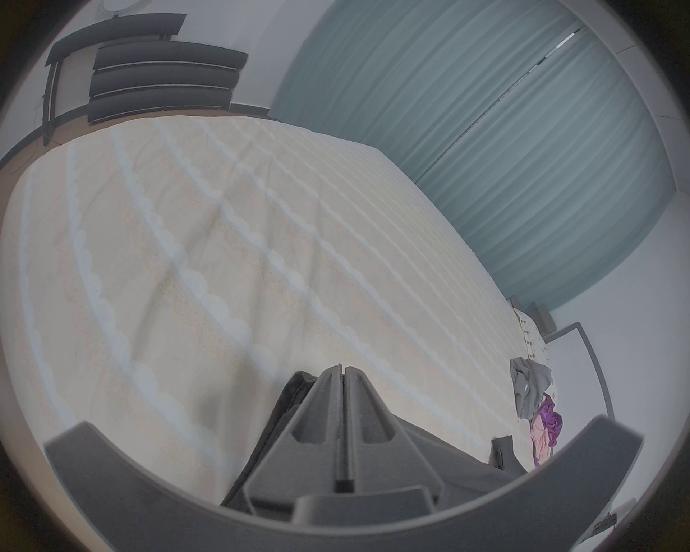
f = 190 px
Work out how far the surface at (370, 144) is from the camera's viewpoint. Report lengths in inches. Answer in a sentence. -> The surface at (370, 144) has a depth from the camera of 50.9 inches.
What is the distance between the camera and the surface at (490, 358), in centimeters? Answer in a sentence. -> The distance between the lens and the surface at (490, 358) is 39.2 centimeters.
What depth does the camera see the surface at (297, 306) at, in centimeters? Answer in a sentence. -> The camera sees the surface at (297, 306) at a depth of 17.7 centimeters.
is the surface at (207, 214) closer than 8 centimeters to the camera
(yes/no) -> no
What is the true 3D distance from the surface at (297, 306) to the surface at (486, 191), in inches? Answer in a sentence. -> The distance of the surface at (297, 306) from the surface at (486, 191) is about 60.6 inches.
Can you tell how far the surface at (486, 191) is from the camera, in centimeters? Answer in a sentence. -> The estimated depth of the surface at (486, 191) from the camera is 107.3 centimeters.
